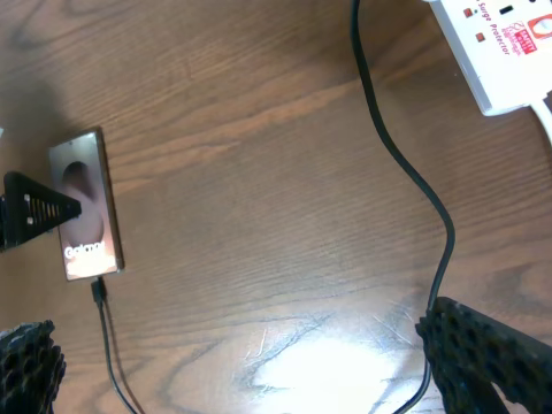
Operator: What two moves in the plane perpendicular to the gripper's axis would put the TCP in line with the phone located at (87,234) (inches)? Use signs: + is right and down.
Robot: (-6.2, 5.3)
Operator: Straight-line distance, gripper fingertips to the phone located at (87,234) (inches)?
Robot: 14.3
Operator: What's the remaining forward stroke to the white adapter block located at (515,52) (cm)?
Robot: 22.8
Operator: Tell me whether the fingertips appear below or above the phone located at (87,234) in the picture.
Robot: below
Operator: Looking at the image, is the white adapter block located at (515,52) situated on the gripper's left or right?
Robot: right
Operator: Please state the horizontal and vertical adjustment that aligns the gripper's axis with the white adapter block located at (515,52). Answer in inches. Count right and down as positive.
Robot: (8.5, -2.4)
